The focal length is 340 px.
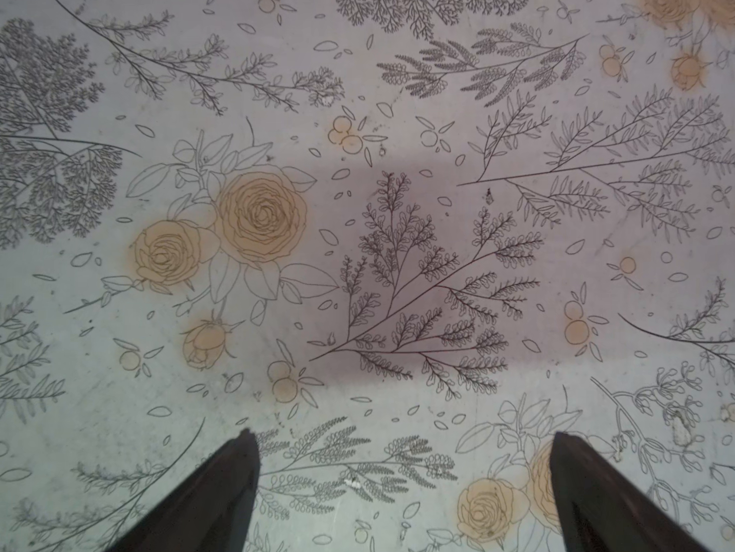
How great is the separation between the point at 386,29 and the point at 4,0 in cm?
16.5

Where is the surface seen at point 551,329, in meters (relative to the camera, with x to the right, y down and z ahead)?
(0.091, 0.024, 0.158)

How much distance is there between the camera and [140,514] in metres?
0.151

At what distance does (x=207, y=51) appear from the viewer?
160 millimetres

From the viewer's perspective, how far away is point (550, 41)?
16.4cm

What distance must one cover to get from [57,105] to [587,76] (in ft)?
0.818

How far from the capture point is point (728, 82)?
16.6 cm

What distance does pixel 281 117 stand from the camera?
159 millimetres

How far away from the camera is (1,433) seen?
0.496ft

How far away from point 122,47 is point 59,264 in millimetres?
92

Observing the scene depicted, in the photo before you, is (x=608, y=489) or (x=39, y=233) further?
(x=39, y=233)

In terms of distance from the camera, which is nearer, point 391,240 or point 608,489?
point 608,489

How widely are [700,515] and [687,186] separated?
15.7cm

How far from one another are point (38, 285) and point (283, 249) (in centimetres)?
9.9

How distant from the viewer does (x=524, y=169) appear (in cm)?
16.1

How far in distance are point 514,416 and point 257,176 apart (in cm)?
15.9

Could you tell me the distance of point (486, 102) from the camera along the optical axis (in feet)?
0.531

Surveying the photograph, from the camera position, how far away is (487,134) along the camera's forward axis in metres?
0.161

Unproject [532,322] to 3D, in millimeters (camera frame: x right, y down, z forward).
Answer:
(81, 21, 158)

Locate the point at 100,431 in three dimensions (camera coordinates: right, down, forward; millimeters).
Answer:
(-109, 59, 152)
